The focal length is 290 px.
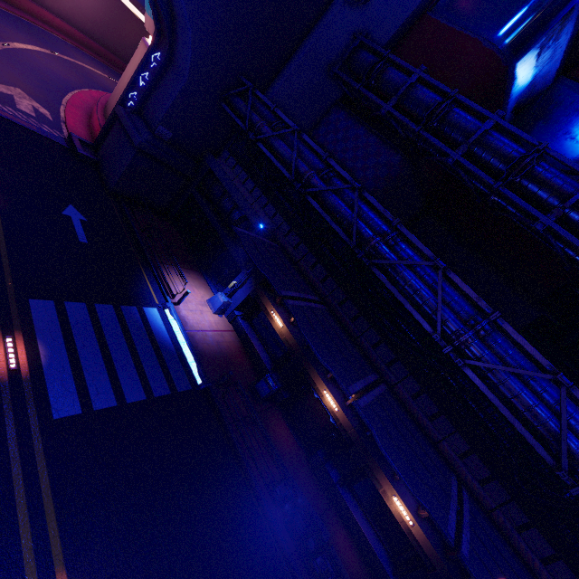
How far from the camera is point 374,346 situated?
13352 millimetres

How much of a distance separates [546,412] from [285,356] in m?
10.7

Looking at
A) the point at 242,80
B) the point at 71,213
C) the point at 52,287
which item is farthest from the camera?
the point at 242,80

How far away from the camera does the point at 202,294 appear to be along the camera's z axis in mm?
17812

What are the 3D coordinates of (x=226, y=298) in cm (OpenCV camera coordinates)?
(-379, 52, 1745)

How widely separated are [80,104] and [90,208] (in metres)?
16.0

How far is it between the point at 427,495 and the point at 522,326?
1653cm

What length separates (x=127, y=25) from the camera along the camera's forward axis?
4256 cm

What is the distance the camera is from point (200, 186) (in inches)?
830

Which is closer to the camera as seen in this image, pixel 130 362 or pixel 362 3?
pixel 130 362

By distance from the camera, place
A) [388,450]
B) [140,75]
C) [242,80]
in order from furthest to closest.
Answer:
1. [140,75]
2. [242,80]
3. [388,450]

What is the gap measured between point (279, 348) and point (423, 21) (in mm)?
22056

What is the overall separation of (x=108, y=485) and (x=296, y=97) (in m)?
22.2

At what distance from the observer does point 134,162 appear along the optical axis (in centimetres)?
1808

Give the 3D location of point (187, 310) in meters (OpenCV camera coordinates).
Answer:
(-5.52, 1.15, 15.70)

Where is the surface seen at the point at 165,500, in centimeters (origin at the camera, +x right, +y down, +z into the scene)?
(-379, 644, 882)

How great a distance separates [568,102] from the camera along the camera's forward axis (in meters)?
20.3

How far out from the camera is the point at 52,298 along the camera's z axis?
1077 cm

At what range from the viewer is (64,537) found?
6.81 meters

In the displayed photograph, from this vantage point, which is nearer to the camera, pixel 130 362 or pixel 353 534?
pixel 130 362

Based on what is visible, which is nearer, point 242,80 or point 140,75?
point 242,80

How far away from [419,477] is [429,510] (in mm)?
905

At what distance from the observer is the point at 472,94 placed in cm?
1681
